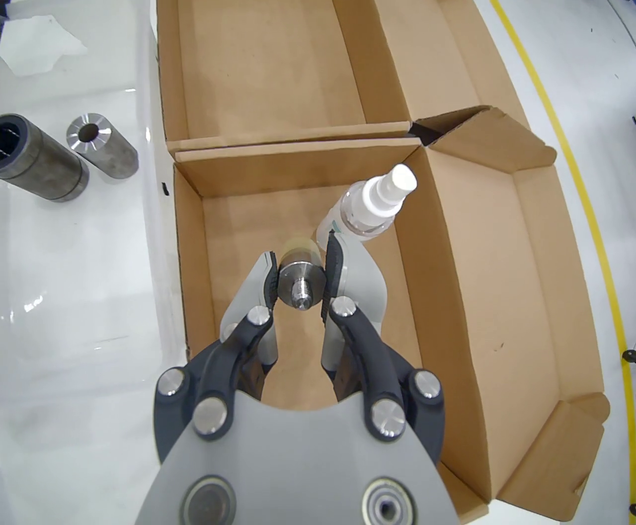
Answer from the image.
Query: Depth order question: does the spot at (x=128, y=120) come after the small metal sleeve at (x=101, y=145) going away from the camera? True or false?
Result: True.
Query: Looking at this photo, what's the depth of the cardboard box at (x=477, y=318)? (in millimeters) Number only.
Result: 202
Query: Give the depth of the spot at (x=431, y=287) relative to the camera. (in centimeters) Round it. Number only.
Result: 23
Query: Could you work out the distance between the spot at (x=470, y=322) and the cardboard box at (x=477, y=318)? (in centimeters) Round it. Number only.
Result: 1
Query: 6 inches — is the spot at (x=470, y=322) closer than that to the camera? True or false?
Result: False.
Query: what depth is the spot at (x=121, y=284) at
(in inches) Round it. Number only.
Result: 9
